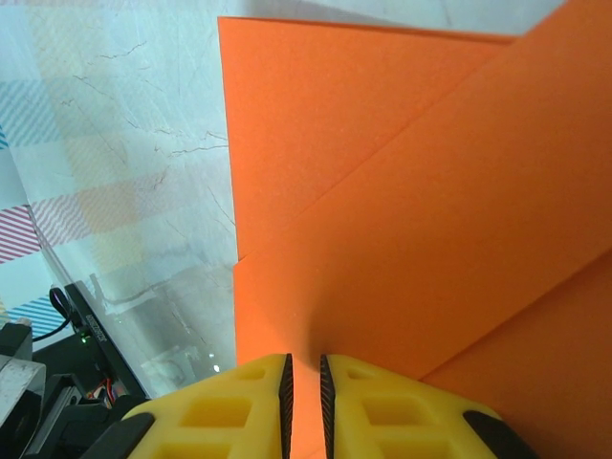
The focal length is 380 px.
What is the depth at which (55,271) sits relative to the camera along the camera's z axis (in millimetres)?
541

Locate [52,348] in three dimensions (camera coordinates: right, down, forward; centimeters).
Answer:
(-24.4, 11.5, 36.5)

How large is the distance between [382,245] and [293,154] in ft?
0.086

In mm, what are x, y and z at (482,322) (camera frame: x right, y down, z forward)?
(28, 14, 58)

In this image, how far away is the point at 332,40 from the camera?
0.062m

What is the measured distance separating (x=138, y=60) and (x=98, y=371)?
0.354 meters

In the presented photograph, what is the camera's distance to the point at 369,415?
0.217 feet

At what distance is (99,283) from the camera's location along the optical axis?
307mm

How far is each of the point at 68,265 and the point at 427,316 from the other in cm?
46.0

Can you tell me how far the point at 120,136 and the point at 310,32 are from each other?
117mm

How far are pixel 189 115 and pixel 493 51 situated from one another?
0.083 metres

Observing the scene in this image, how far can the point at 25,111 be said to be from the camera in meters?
0.302

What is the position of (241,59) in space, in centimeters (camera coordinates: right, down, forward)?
(-1.3, -3.7, 8.0)

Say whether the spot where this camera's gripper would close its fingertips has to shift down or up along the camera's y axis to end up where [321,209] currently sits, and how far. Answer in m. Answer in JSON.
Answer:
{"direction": "up", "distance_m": 0.039}

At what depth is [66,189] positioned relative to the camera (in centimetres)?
27.9

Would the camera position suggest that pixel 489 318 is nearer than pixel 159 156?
Yes

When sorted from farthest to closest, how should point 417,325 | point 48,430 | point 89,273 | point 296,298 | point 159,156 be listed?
1. point 89,273
2. point 48,430
3. point 159,156
4. point 296,298
5. point 417,325

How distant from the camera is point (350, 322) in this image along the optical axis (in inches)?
3.11

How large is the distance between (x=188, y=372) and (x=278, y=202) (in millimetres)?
148

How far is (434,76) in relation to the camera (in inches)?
2.03

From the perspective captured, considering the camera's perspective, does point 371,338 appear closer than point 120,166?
Yes

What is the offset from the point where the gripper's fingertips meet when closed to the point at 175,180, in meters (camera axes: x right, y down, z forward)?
(-0.044, -0.052, 0.035)

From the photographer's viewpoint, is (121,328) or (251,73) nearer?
(251,73)

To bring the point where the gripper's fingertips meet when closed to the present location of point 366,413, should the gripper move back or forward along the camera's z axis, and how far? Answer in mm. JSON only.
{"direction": "back", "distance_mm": 30}

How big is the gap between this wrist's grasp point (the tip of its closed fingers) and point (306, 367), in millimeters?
5

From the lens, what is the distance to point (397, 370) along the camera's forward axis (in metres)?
0.074

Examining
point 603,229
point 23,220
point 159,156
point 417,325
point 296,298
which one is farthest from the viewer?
point 23,220
